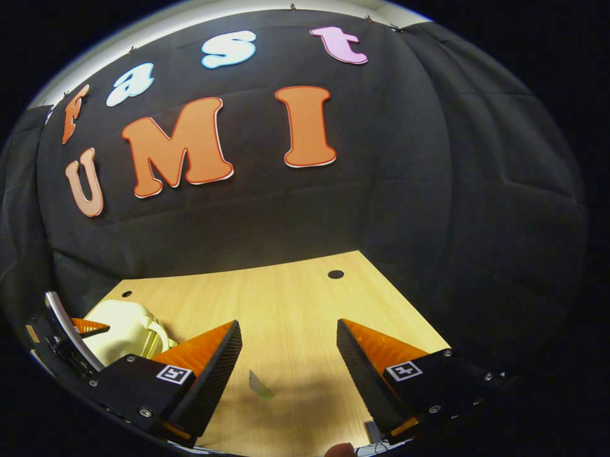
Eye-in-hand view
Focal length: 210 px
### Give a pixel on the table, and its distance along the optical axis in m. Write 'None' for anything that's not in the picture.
<288, 285>, 0.621m

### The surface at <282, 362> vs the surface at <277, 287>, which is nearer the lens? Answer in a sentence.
Of the surface at <282, 362> and the surface at <277, 287>, the one in front from the camera's view is the surface at <282, 362>.

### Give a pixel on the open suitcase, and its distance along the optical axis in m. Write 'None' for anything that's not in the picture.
None

